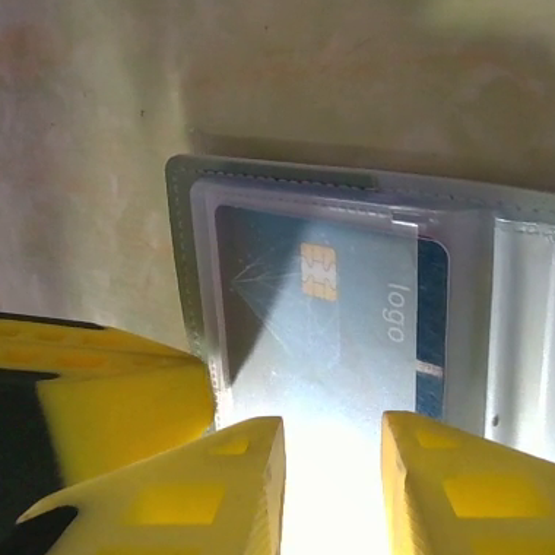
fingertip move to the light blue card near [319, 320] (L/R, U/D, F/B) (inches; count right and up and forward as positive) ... (-0.1, +0.2, +1.1)
